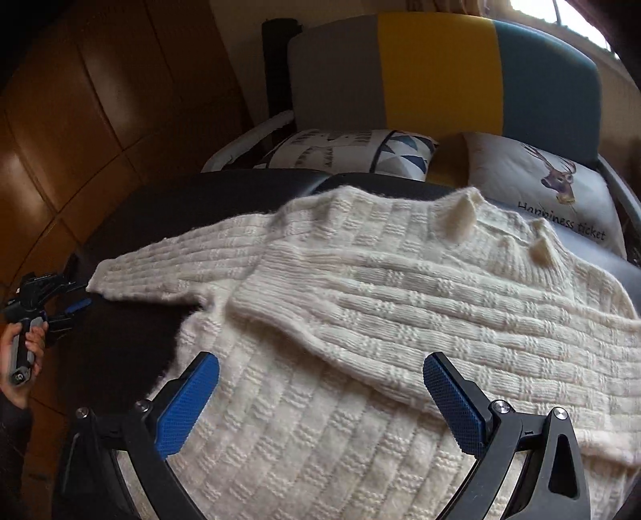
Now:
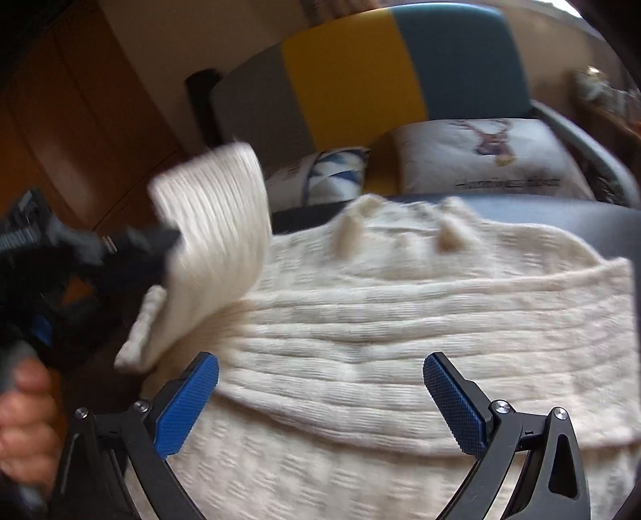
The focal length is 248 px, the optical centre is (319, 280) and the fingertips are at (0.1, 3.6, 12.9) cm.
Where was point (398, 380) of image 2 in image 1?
[507, 366]
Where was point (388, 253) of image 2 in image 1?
[492, 248]
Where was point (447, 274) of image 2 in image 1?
[538, 285]
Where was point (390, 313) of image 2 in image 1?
[501, 304]
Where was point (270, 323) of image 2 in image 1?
[377, 283]
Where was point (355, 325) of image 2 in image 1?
[471, 306]
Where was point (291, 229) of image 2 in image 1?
[387, 194]
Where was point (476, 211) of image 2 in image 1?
[559, 239]
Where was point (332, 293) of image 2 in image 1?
[447, 270]
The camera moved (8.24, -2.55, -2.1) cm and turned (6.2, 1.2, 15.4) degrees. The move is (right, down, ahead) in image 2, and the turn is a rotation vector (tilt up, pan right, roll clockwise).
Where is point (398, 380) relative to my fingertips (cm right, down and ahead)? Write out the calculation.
In image 1: (507, 366)
Lens distortion: too large to triangulate
Depth by eye: about 13.5 cm
Right of the camera: about 4.8 cm
Down from the camera: about 6.0 cm
From the fingertips = (right, down, depth) - fingertips = (4.8, 6.0, 13.5) - (0.1, 3.6, 12.9) = (4.7, 2.4, 0.6) cm
Between the fingers? no
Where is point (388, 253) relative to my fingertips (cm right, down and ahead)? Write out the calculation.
In image 1: (492, 248)
Lens distortion: too large to triangulate
Depth by eye: about 21.3 cm
Right of the camera: about 6.2 cm
Down from the camera: about -2.4 cm
From the fingertips = (right, down, depth) - fingertips = (6.2, -2.4, 21.3) - (0.1, 3.6, 12.9) = (6.1, -6.0, 8.4) cm
Between the fingers? no
